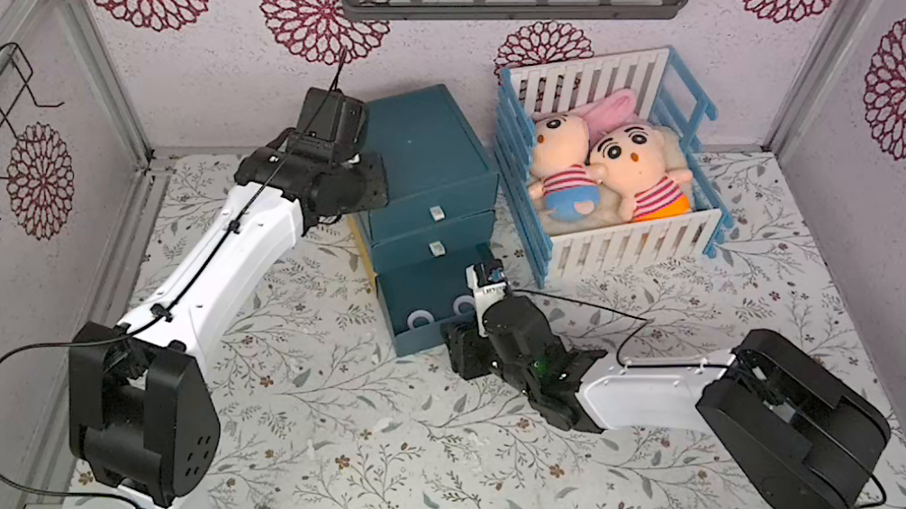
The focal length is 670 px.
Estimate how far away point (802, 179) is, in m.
1.21
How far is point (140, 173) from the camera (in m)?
1.27
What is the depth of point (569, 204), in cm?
101.7
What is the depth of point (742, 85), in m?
1.18
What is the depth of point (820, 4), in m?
1.07
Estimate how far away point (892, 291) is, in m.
0.98
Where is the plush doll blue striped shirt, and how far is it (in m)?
(573, 195), 1.056 m
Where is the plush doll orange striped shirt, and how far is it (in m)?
(631, 160), 1.025 m
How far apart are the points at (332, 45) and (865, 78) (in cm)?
84.9
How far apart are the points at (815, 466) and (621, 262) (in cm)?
59.4
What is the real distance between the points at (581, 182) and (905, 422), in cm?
56.7
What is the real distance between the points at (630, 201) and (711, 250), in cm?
16.9
